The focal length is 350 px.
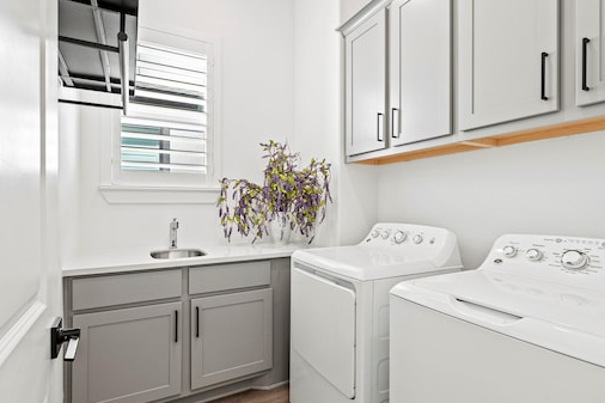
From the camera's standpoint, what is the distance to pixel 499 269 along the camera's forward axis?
4.78 ft

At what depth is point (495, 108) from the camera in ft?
4.69

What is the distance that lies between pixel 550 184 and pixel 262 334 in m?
1.76

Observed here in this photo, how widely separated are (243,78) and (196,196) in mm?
1023

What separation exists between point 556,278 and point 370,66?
4.90 ft

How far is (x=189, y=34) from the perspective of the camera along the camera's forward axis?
2635mm

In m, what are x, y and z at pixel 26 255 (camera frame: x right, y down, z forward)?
(-0.47, 0.09, 0.60)

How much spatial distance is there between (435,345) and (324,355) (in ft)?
2.34

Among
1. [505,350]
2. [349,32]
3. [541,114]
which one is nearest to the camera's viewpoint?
[505,350]

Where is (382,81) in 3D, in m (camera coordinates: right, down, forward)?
(0.46, -0.69, 2.05)

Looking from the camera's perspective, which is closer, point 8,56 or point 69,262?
point 8,56

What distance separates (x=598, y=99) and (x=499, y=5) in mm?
565

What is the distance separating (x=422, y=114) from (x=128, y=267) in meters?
1.71

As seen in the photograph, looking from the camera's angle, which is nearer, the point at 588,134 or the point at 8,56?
the point at 8,56

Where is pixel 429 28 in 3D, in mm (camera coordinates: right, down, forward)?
(621, -845, 1736)

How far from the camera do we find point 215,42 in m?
2.73

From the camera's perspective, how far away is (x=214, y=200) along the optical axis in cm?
269

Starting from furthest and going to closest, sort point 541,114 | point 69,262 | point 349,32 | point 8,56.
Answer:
point 349,32 → point 69,262 → point 541,114 → point 8,56

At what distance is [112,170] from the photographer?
2.37 meters

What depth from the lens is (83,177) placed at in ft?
7.49

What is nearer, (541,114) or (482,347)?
(482,347)

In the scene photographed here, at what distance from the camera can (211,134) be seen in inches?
107

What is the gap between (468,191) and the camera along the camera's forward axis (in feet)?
6.27
